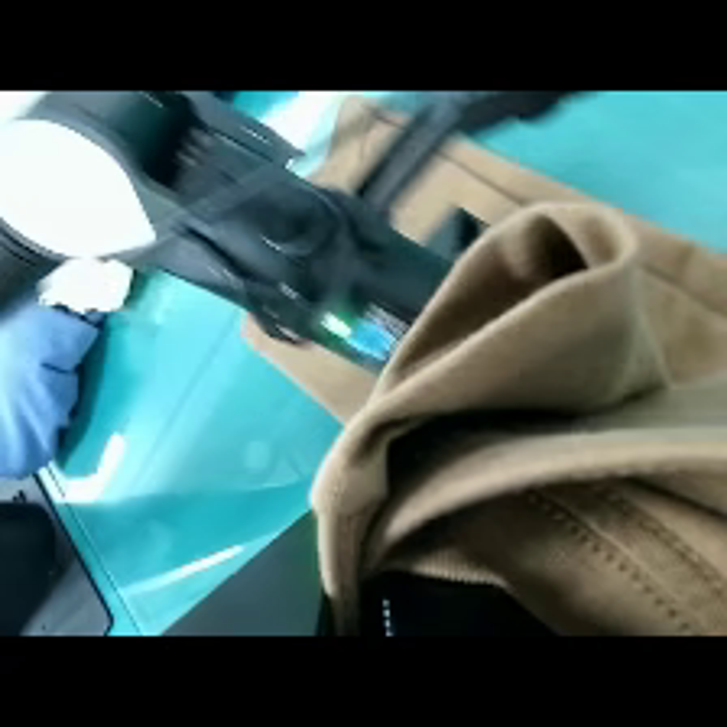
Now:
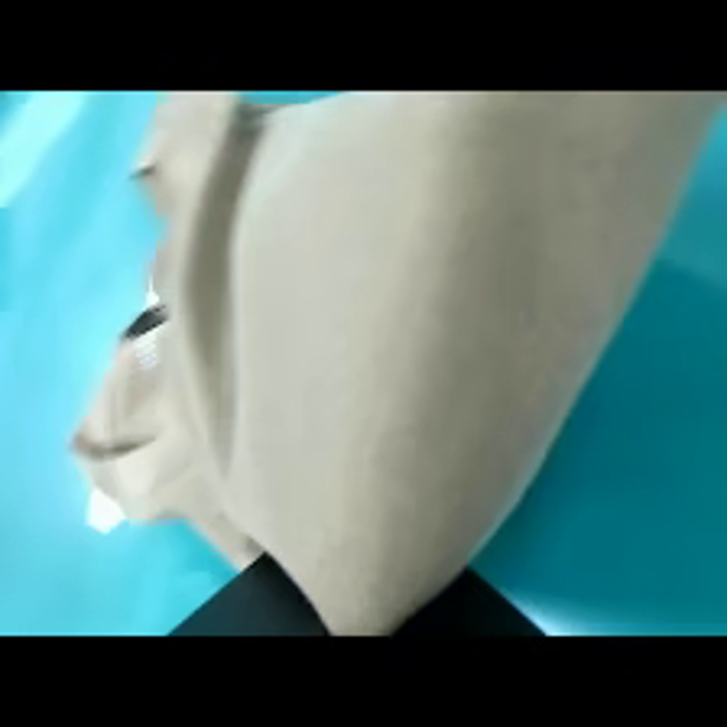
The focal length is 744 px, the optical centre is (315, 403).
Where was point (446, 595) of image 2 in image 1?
on the gripper
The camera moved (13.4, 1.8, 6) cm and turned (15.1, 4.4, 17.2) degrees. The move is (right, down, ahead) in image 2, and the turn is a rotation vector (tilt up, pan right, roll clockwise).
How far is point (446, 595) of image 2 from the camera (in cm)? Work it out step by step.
In image 1: it moves with the camera, so can't triangulate
Depth by eye ≈ 11.4 cm
